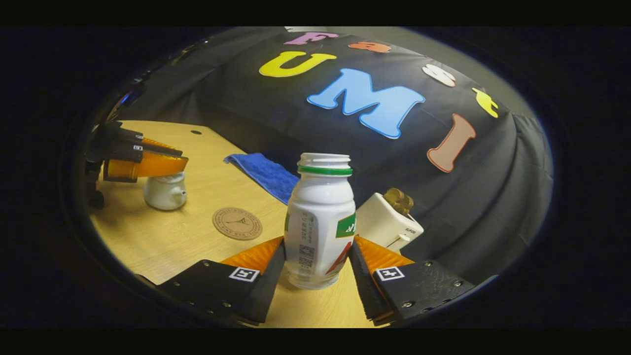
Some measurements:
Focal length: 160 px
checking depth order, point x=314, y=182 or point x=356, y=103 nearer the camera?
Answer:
point x=314, y=182
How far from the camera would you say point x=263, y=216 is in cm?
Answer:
28.6
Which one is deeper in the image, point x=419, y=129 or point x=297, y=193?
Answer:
point x=419, y=129
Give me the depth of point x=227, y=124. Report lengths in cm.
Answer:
61.9
